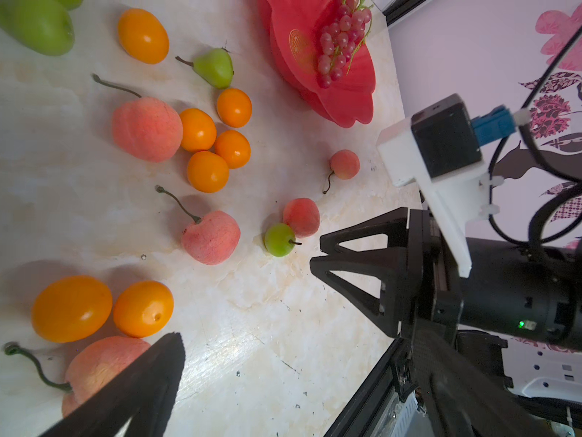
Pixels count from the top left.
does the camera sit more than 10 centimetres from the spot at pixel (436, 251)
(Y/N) Y.
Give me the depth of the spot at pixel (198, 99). Roughly 22.3 centimetres.
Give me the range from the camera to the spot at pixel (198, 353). Roughly 19.9 centimetres.
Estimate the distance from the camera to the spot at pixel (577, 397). Roughly 29.3 centimetres.
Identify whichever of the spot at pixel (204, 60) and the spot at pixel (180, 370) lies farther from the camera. The spot at pixel (204, 60).
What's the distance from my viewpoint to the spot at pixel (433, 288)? Roughly 14.3 centimetres.
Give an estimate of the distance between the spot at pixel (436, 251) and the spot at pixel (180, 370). Roughly 15.7 centimetres.
